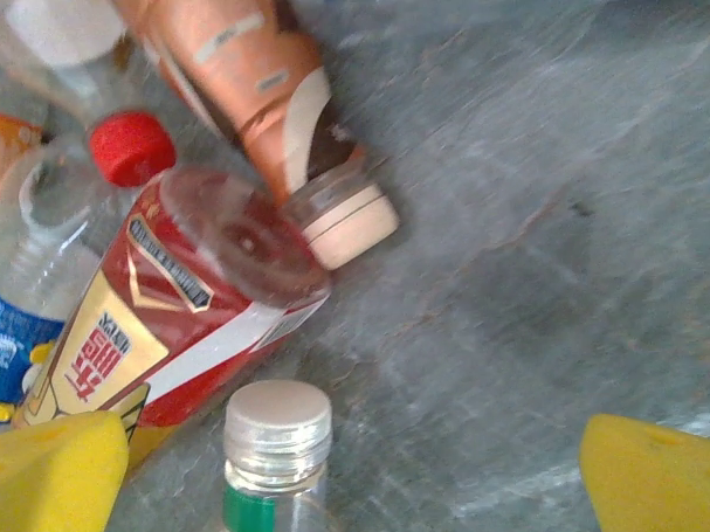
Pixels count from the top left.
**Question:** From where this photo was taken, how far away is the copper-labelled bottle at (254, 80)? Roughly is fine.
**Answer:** ~145 millimetres.

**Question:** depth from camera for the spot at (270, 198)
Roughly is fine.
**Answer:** ~163 millimetres.

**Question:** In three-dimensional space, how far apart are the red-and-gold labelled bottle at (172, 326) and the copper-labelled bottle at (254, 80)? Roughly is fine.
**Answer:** ~83 millimetres.

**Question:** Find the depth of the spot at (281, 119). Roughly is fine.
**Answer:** ~149 millimetres.

